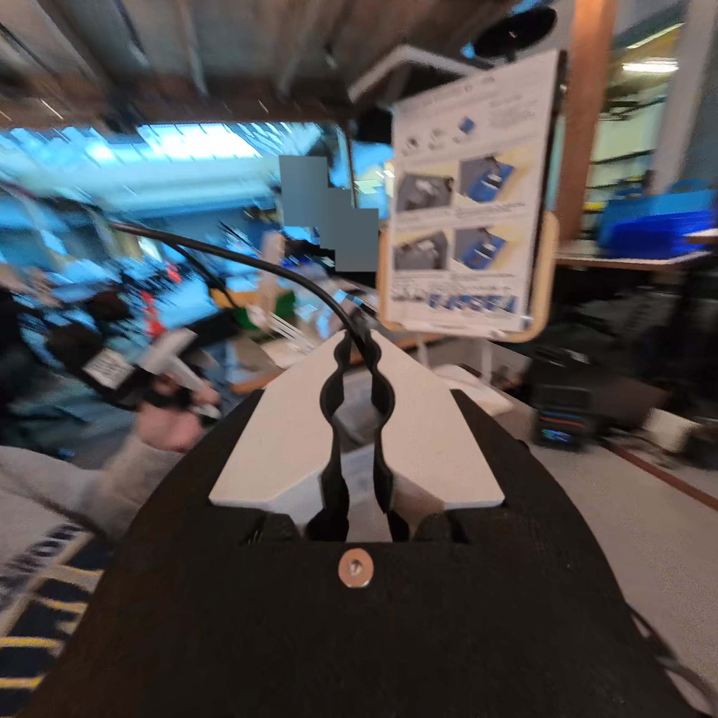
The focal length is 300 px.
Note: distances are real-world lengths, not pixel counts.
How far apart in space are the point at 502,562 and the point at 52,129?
6160mm

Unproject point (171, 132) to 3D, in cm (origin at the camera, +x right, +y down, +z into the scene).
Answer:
(-279.7, -336.5, 448.4)

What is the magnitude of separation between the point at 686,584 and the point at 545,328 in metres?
2.63

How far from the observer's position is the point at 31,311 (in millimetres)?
2518

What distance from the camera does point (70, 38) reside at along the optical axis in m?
2.93

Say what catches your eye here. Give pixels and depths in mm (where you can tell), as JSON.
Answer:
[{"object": "instruction board", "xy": [466, 202], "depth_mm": 570}, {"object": "black cable", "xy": [272, 268]}]

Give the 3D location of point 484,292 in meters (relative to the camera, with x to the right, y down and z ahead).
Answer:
(0.239, -0.126, 0.573)

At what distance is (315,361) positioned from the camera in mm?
109

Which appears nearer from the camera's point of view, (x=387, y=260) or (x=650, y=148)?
(x=387, y=260)

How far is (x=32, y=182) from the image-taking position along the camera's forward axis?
13.765 ft

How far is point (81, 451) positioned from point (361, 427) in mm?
2332

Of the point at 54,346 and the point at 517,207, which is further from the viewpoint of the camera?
the point at 517,207

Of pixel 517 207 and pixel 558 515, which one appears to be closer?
pixel 558 515

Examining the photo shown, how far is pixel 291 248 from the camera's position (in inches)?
116.72

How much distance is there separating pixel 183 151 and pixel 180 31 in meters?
1.59

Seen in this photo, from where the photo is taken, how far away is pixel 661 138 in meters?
2.83

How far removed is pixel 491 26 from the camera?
157.8 cm

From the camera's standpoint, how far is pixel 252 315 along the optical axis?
0.82 meters
